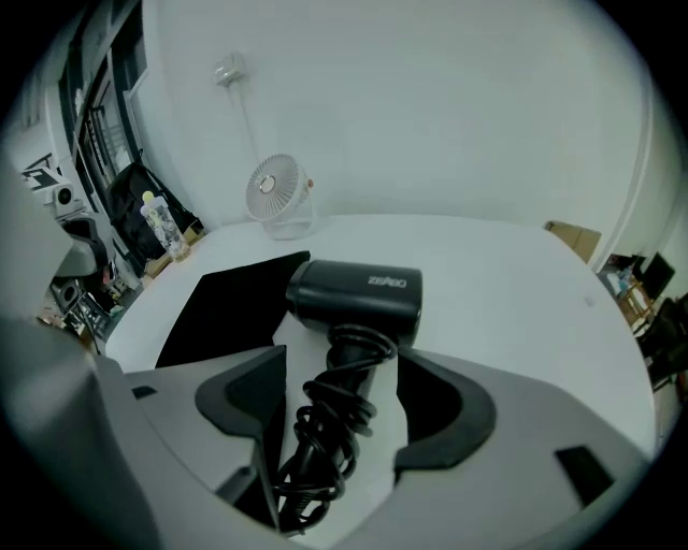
Is a handle in the frame?
Answer:
Yes.
Compare point x=280, y=192 with point x=426, y=211: which one is closer to the camera?
Answer:
Point x=280, y=192.
